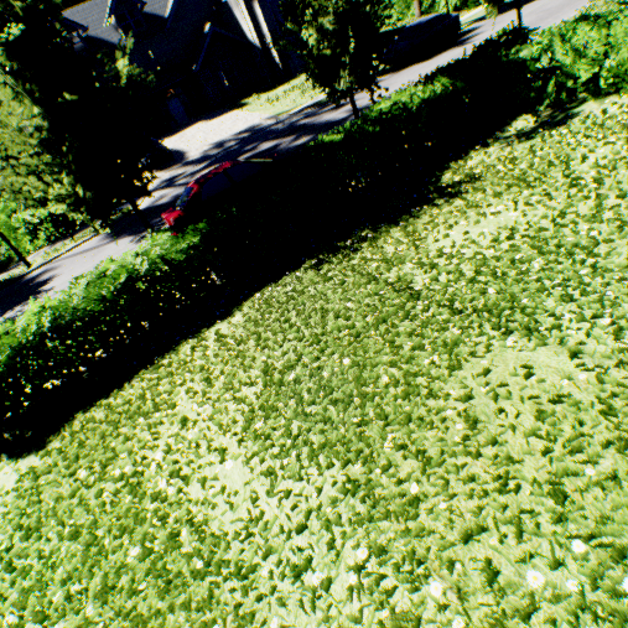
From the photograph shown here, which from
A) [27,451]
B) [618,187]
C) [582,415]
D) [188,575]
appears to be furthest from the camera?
[27,451]

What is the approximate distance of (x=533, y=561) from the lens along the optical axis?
2.51 meters

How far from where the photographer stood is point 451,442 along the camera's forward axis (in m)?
3.43

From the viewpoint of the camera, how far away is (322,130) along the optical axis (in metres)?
17.6

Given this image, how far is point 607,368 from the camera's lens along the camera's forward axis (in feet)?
11.1

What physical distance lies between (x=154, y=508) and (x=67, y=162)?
22.6ft

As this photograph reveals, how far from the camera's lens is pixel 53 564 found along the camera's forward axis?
438 cm

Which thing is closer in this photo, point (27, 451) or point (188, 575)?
point (188, 575)

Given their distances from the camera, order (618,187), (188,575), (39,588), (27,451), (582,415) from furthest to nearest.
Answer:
(27,451), (618,187), (39,588), (188,575), (582,415)

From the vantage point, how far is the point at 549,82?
9.95 m

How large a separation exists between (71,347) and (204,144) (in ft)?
71.0

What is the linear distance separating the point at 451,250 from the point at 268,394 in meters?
3.41

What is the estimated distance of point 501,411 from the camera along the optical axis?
3.47 metres

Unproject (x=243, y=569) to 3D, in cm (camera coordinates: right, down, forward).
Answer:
(-61, 217, 347)

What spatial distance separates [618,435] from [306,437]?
263 centimetres

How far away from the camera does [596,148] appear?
6.84 m

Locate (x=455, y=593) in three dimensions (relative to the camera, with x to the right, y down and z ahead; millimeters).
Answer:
(868, 1728, 2584)

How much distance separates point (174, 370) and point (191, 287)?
188cm

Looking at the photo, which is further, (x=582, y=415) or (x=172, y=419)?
(x=172, y=419)

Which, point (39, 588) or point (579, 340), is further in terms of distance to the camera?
point (39, 588)

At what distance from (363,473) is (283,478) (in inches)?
33.0

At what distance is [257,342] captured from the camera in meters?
6.35

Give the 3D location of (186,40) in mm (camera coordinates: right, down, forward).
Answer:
(-10916, -23366, 32266)
